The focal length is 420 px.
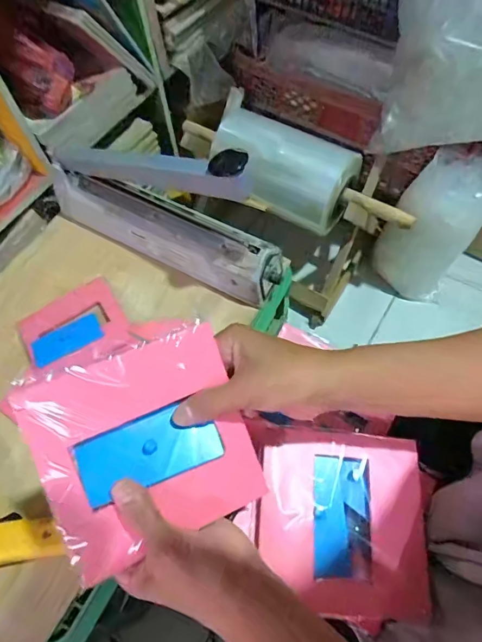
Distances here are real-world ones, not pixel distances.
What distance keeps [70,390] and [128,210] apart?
1.388ft

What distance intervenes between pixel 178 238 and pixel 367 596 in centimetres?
47.9

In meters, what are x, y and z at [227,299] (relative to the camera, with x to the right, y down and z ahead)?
(-0.021, -0.034, 0.648)

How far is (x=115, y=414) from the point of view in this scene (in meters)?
0.286

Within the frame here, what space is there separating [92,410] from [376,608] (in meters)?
0.268

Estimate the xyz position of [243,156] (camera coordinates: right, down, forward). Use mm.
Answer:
(3, -180, 461)

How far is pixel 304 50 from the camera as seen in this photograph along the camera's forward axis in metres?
0.928

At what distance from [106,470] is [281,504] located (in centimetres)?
15.7

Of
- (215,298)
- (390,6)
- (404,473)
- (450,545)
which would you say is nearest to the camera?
(450,545)

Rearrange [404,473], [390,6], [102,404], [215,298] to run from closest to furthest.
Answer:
1. [102,404]
2. [404,473]
3. [215,298]
4. [390,6]

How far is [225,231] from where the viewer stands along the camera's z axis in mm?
595

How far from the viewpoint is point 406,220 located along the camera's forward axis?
802mm

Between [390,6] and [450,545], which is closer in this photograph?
[450,545]

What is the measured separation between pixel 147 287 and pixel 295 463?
0.393 m

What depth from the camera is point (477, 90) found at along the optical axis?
0.654 m

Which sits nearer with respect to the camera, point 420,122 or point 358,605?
point 358,605

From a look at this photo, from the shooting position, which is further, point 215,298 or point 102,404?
point 215,298

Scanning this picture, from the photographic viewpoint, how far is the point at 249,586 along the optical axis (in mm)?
275

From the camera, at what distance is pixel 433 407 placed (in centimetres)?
31.6

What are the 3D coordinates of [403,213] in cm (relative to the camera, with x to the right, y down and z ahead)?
(30.7, -20.3, 80.0)

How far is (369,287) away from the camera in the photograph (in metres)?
1.022

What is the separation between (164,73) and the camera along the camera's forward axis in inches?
32.30

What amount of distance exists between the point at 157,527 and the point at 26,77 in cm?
64.1
